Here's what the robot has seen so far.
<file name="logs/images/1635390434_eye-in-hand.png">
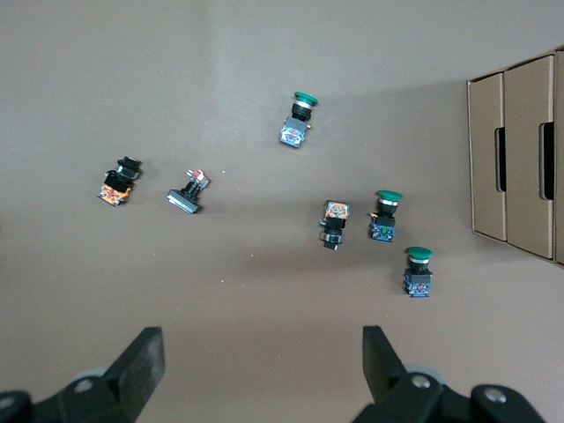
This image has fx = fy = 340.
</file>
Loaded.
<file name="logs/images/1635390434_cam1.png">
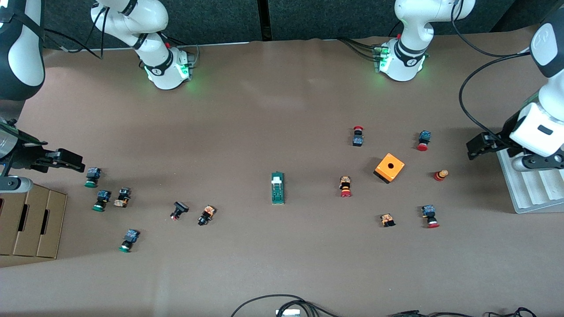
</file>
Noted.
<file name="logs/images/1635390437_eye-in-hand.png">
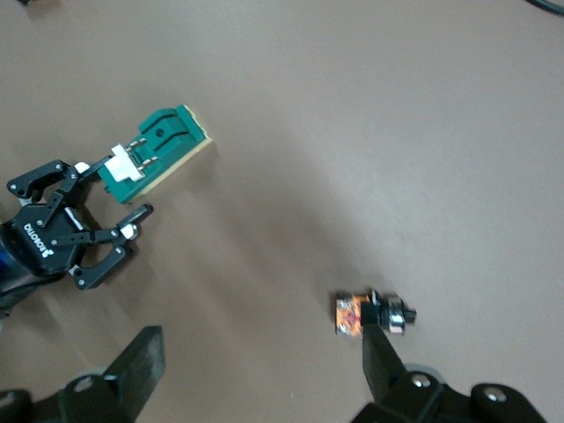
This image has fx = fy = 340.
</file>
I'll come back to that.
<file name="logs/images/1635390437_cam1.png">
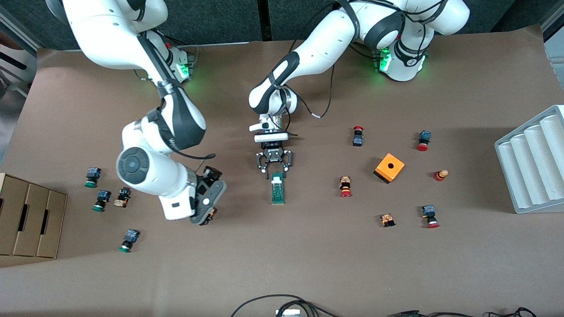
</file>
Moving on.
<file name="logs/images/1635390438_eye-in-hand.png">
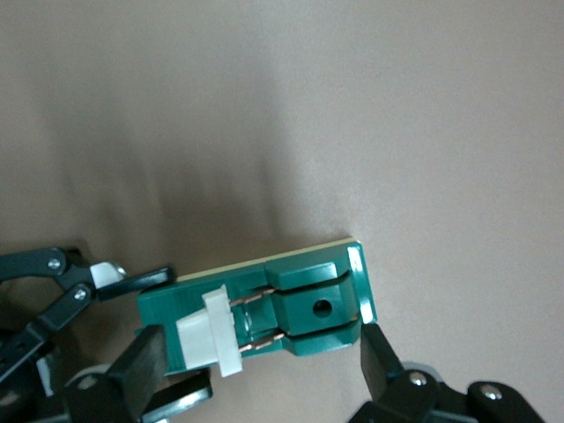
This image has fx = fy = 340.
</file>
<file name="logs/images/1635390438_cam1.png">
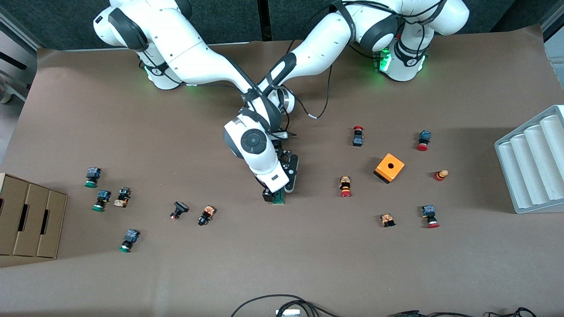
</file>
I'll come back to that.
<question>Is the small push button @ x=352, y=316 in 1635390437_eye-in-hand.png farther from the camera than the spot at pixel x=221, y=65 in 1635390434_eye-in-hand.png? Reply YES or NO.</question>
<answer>NO</answer>
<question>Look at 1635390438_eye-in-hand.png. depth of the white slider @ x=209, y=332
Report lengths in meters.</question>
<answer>~0.152 metres</answer>
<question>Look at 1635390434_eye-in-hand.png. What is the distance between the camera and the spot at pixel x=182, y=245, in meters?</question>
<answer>~0.567 metres</answer>
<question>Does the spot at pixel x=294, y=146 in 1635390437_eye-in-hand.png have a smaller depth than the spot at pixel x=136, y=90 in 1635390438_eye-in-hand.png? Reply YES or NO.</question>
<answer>NO</answer>
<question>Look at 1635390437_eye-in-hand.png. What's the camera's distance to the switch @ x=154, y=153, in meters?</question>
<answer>~0.350 metres</answer>
